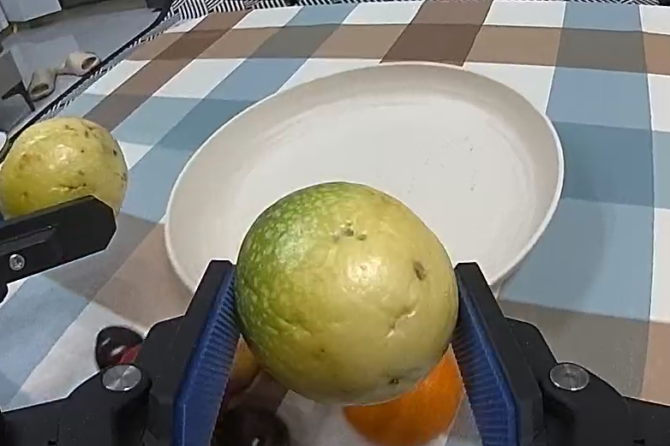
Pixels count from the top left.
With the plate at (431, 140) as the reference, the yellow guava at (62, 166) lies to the left in the picture.
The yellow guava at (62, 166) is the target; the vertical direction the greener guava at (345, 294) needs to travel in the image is up.
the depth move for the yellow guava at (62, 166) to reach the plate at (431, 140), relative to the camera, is farther
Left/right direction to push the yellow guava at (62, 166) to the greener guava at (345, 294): right.
